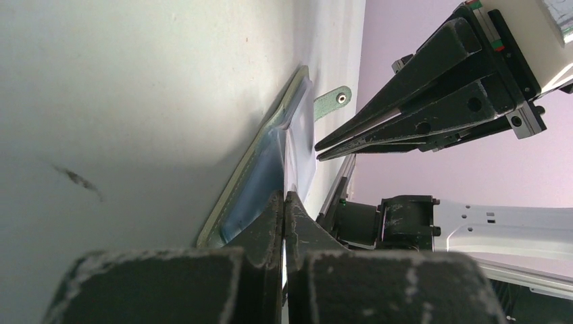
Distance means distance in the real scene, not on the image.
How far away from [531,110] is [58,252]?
0.200 metres

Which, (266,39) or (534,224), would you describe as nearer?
(266,39)

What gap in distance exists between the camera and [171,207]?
98mm

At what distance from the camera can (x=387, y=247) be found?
40.3 centimetres

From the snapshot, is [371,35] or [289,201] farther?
[371,35]

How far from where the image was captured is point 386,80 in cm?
66.0

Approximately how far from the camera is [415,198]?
41.9 centimetres

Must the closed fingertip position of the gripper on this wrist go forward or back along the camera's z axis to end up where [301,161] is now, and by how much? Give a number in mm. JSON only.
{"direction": "forward", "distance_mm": 62}

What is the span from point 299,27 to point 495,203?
70.3cm

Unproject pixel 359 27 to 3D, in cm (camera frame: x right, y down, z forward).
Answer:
(12.8, -24.5, 52.1)

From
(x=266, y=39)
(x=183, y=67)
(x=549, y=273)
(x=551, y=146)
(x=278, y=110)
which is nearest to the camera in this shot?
(x=183, y=67)

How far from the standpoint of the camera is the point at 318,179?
33.9 centimetres

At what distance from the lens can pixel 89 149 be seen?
0.067 metres

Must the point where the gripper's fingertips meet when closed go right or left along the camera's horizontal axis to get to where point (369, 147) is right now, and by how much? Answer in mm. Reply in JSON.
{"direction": "right", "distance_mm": 66}

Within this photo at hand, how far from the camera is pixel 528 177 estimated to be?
2.091 ft

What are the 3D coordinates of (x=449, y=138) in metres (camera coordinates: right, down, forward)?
(0.110, -0.017, 0.197)

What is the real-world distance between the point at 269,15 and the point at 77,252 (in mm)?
136

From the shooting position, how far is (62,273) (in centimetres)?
6.5

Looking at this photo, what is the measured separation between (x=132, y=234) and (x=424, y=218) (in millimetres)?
395

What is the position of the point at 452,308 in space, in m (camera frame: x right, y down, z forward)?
(0.017, 0.015, 0.029)

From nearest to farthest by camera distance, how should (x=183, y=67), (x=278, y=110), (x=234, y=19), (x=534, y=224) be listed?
(x=183, y=67), (x=234, y=19), (x=278, y=110), (x=534, y=224)

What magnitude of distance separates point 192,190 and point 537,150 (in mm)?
762

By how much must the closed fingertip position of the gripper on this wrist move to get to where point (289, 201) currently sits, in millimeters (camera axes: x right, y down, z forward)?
(2, -1, -23)

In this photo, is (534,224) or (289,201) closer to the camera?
(289,201)

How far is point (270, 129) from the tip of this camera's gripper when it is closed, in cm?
4.0

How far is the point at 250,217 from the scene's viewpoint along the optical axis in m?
0.139

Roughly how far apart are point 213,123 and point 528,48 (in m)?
0.160
